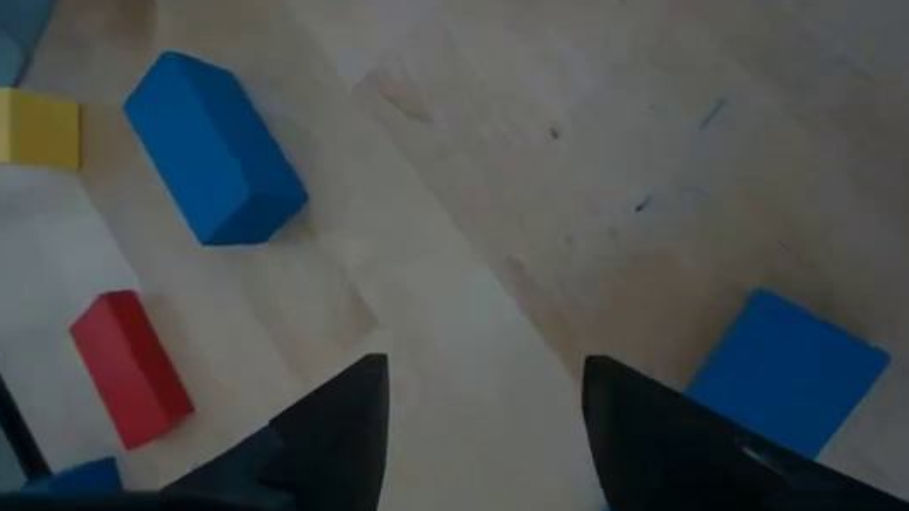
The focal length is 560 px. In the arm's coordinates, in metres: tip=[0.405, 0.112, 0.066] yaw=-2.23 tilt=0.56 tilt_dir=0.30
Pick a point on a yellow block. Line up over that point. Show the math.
Yellow block: pixel (23, 123)
Spot straight below the gripper: (567, 331)
Offset right in the picture ≈ -0.214 m
Offset up in the picture ≈ 0.075 m
Picture right, in the arm's axes = (cos(yaw), sin(yaw)) = (cos(-2.23), sin(-2.23)) = (-0.612, -0.790)
Picture up, in the arm's axes = (-sin(yaw), cos(yaw)) = (0.790, -0.612)
Move = offset right × picture right + offset up × picture up = -0.214 × (-0.612, -0.790) + 0.075 × (0.790, -0.612) = (0.190, 0.123) m
New position = tip + move = (0.405, 0.112) + (0.190, 0.123) = (0.595, 0.235) m
Distance to move = √(0.190² + 0.123²) = 0.226 m
Lined up before the move (within 0.02 m)? 0.226 ≥ 0.02, so no
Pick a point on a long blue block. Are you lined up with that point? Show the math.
Long blue block: pixel (791, 370)
Spot straight below the gripper: (567, 331)
Offset right in the picture ≈ 0.055 m
Offset up in the picture ≈ -0.004 m
Picture right, in the arm's axes = (cos(yaw), sin(yaw)) = (cos(-2.23), sin(-2.23)) = (-0.612, -0.790)
Picture up, in the arm's axes = (-sin(yaw), cos(yaw)) = (0.790, -0.612)
Move = offset right × picture right + offset up × picture up = 0.055 × (-0.612, -0.790) + (-0.004) × (0.790, -0.612) = (-0.037, -0.041) m
New position = tip + move = (0.405, 0.112) + (-0.037, -0.041) = (0.368, 0.071) m
Distance to move = √((-0.037)² + (-0.041)²) = 0.055 m
Lined up (within 0.02 m)? 0.055 ≥ 0.02, so no
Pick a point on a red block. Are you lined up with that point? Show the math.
Red block: pixel (133, 372)
Spot straight below the gripper: (567, 331)
Offset right in the picture ≈ -0.168 m
Offset up in the picture ≈ -0.025 m
Picture right, in the arm's axes = (cos(yaw), sin(yaw)) = (cos(-2.23), sin(-2.23)) = (-0.612, -0.790)
Picture up, in the arm's axes = (-sin(yaw), cos(yaw)) = (0.790, -0.612)
Move = offset right × picture right + offset up × picture up = -0.168 × (-0.612, -0.790) + (-0.025) × (0.790, -0.612) = (0.083, 0.148) m
New position = tip + move = (0.405, 0.112) + (0.083, 0.148) = (0.488, 0.260) m
Distance to move = √(0.083² + 0.148²) = 0.170 m
Lined up (within 0.02 m)? 0.170 ≥ 0.02, so no
